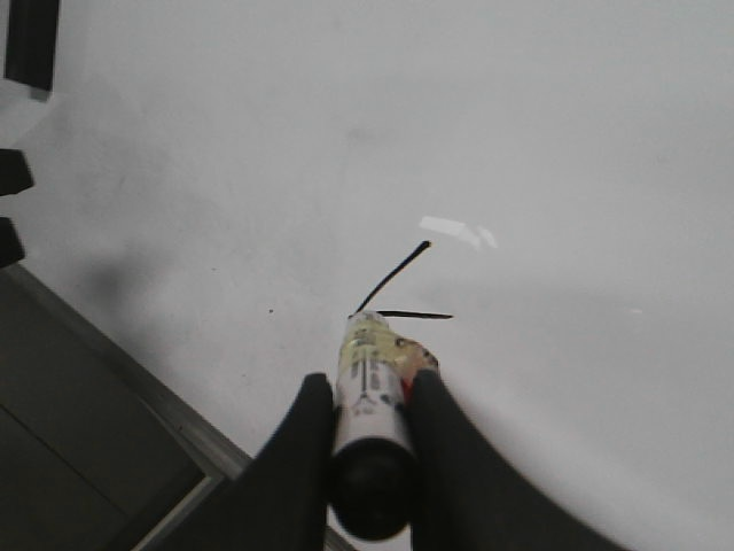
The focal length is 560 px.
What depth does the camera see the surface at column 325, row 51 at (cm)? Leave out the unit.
29.0
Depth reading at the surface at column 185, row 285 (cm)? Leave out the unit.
38.4
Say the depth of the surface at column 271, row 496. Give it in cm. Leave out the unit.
7.1
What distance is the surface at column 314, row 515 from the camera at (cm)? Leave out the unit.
7.0
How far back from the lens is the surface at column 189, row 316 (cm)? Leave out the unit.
38.1
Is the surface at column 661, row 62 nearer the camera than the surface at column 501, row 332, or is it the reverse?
surface at column 661, row 62
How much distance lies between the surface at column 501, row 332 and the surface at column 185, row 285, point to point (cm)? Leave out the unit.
24.1
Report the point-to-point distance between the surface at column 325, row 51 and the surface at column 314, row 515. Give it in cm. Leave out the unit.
26.1
